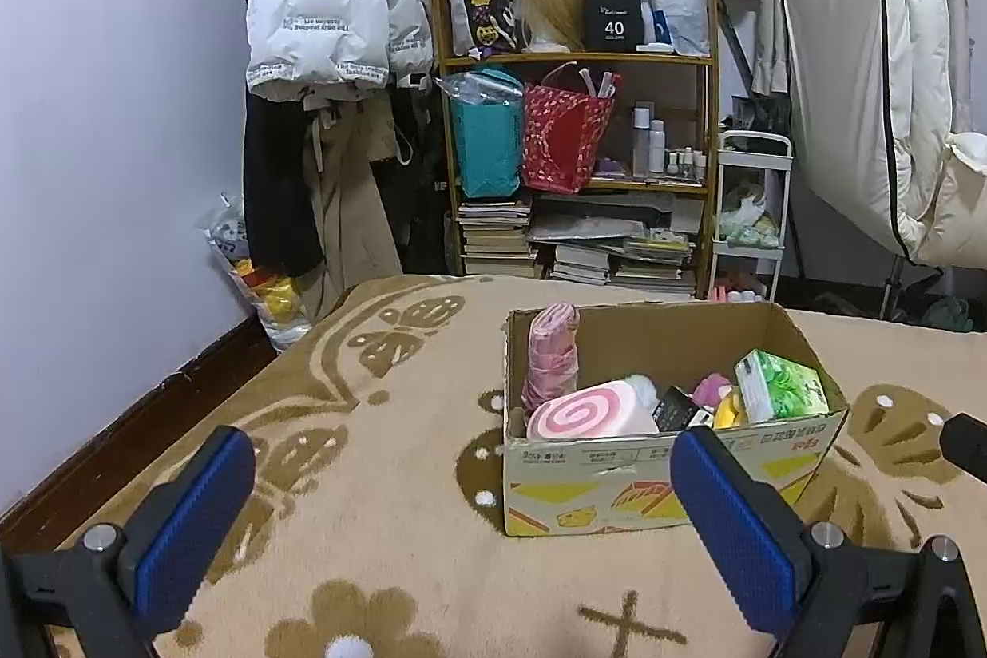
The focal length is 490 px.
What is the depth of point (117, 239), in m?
0.972
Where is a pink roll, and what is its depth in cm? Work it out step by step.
Pixel: (552, 354)
Opposite edges: (547, 401), (558, 303)
Span in the image = sqrt((558 - 547)^2 + (401 - 303)^2) = 99 px
True span ≈ 7.0 cm
Distance from the camera = focal length * true span / span in the image = 490 * 7.0 / 99 = 34.6 cm
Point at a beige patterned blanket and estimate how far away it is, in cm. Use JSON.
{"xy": [407, 566], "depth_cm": 31.3}
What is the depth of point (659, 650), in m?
0.232
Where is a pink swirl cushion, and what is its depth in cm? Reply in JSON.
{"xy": [583, 416], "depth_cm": 30.2}
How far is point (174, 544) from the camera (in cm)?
6.5
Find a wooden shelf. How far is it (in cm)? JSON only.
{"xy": [644, 185], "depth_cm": 115.9}
